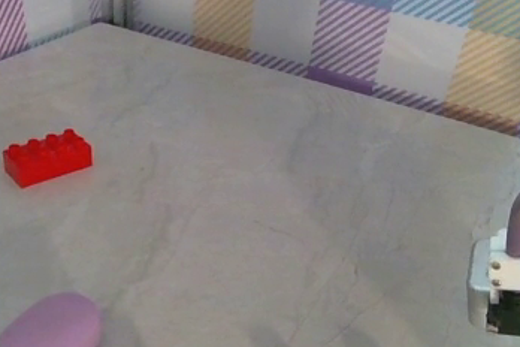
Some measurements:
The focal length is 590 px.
which direction does the pink charging case at pixel <51, 340> have to move sideways to be centered in the pic?
Right.
For the pink charging case at pixel <51, 340> to reach the red toy brick at pixel <38, 160>, which vertical direction in the image does it need to move?
Up.
Seen from the camera, does the pink charging case at pixel <51, 340> have to move closer or farther to get over to the red toy brick at pixel <38, 160>?
Farther.
In terms of width, is the red toy brick at pixel <38, 160> smaller than 0.7 inches?
No.
